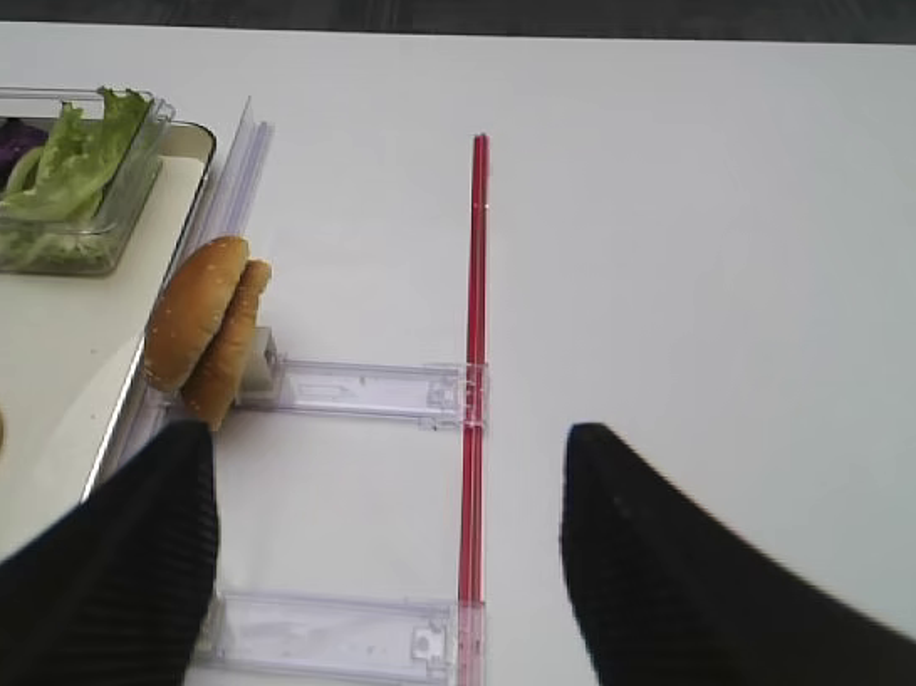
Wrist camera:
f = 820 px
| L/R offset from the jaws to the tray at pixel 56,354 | Left: 0.190 m. |
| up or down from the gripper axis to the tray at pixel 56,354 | Down. |
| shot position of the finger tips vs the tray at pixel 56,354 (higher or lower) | Lower. |
